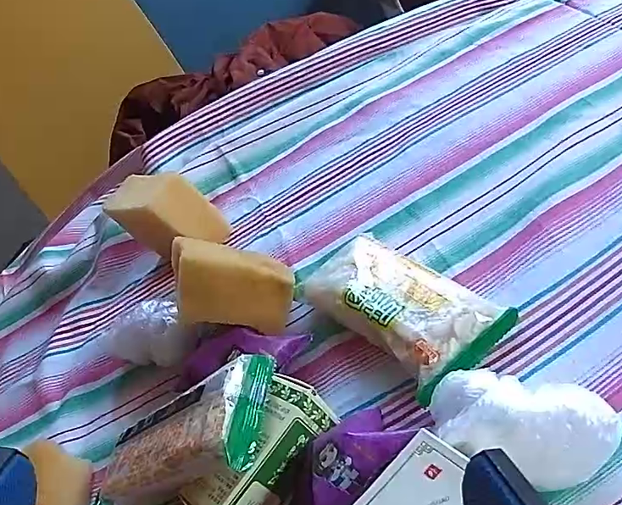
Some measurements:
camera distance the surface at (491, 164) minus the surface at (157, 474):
10.6 centimetres
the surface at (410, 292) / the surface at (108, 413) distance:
19.8 centimetres
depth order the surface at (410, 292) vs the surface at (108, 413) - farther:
the surface at (108, 413)
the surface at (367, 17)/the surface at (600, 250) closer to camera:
the surface at (600, 250)
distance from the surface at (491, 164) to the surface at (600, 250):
9.3 centimetres
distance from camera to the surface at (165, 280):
36.0 centimetres
